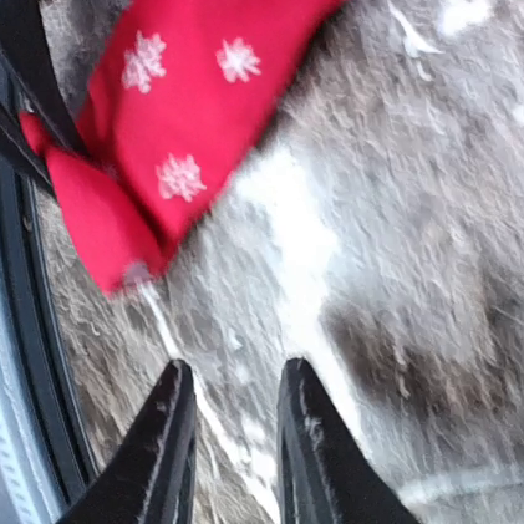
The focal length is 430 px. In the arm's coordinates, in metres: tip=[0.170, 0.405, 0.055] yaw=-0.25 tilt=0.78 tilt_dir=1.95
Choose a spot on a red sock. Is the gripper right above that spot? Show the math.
Red sock: at (201, 60)
Spot straight below the gripper: (318, 331)
Error right in the image ≈ -0.030 m
Error up in the image ≈ 0.080 m
Image right, in the arm's axes = (cos(yaw), sin(yaw)) = (cos(-0.25), sin(-0.25)) = (0.969, -0.247)
Image up, in the arm's axes = (-sin(yaw), cos(yaw)) = (0.247, 0.969)
Move = error right × image right + error up × image up = -0.030 × (0.969, -0.247) + 0.080 × (0.247, 0.969) = (-0.009, 0.085) m
Goal = tip + move = (0.170, 0.405) + (-0.009, 0.085) = (0.161, 0.490) m
Length of the move = √((-0.009)² + 0.085²) = 0.085 m
Lined up (within 0.02 m)? 0.085 ≥ 0.02, so no
